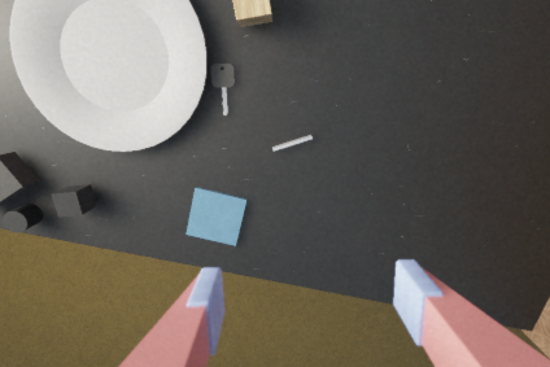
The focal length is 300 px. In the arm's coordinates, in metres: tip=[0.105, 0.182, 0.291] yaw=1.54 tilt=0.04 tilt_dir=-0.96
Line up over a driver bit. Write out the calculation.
Driver bit: at (292, 143)
Where the gripper would land: (290, 146)
Gap right in the image ≈ 0.002 m
Gap up in the image ≈ 0.005 m
Image right, in the arm's axes = (cos(yaw), sin(yaw)) = (cos(1.54), sin(1.54)) = (0.031, 1.000)
Image up, in the arm's axes = (-sin(yaw), cos(yaw)) = (-1.000, 0.031)
Move = gap right · image right + gap up · image up = 0.002 · (0.031, 1.000) + 0.005 · (-1.000, 0.031) = (-0.005, 0.002) m
Goal = tip + move = (0.105, 0.182) + (-0.005, 0.002) = (0.100, 0.184) m
Distance to move = √((-0.005)² + 0.002²) = 0.005 m
Lined up to begin with (within 0.02 m)? 0.005 < 0.02, so yes
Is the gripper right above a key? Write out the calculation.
Key: at (223, 81)
Where the gripper would land: (290, 146)
Gap right in the image ≈ -0.075 m
Gap up in the image ≈ 0.080 m
Image right, in the arm's axes = (cos(yaw), sin(yaw)) = (cos(1.54), sin(1.54)) = (0.031, 1.000)
Image up, in the arm's axes = (-sin(yaw), cos(yaw)) = (-1.000, 0.031)
Move = gap right · image right + gap up · image up = -0.075 · (0.031, 1.000) + 0.080 · (-1.000, 0.031) = (-0.082, -0.073) m
Goal = tip + move = (0.105, 0.182) + (-0.082, -0.073) = (0.023, 0.109) m
Distance to move = √((-0.082)² + (-0.073)²) = 0.110 m
Lined up (within 0.02 m)? 0.110 ≥ 0.02, so no
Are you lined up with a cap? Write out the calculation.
Cap: at (22, 218)
Where the gripper would land: (290, 146)
Gap right in the image ≈ -0.330 m
Gap up in the image ≈ -0.074 m
Image right, in the arm's axes = (cos(yaw), sin(yaw)) = (cos(1.54), sin(1.54)) = (0.031, 1.000)
Image up, in the arm's axes = (-sin(yaw), cos(yaw)) = (-1.000, 0.031)
Move = gap right · image right + gap up · image up = -0.330 · (0.031, 1.000) + (-0.074) · (-1.000, 0.031) = (0.064, -0.332) m
Goal = tip + move = (0.105, 0.182) + (0.064, -0.332) = (0.169, -0.150) m
Distance to move = √(0.064² + (-0.332)²) = 0.338 m
Lined up (within 0.02 m)? 0.338 ≥ 0.02, so no
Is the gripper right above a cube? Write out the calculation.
Cube: at (251, 0)
Where the gripper would land: (290, 146)
Gap right in the image ≈ -0.037 m
Gap up in the image ≈ 0.154 m
Image right, in the arm's axes = (cos(yaw), sin(yaw)) = (cos(1.54), sin(1.54)) = (0.031, 1.000)
Image up, in the arm's axes = (-sin(yaw), cos(yaw)) = (-1.000, 0.031)
Move = gap right · image right + gap up · image up = -0.037 · (0.031, 1.000) + 0.154 · (-1.000, 0.031) = (-0.155, -0.032) m
Goal = tip + move = (0.105, 0.182) + (-0.155, -0.032) = (-0.050, 0.150) m
Distance to move = √((-0.155)² + (-0.032)²) = 0.158 m
Lined up (within 0.02 m)? 0.158 ≥ 0.02, so no
